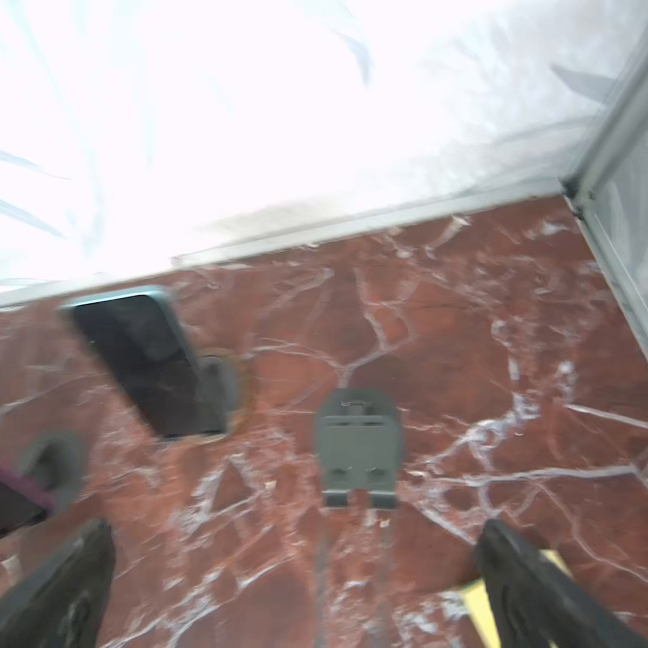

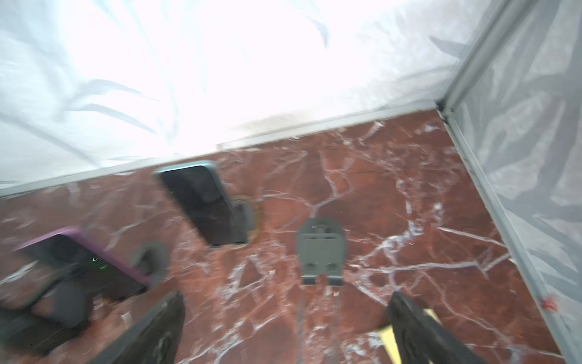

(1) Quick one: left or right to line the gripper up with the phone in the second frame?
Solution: left
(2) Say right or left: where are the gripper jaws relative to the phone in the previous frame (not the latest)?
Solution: right
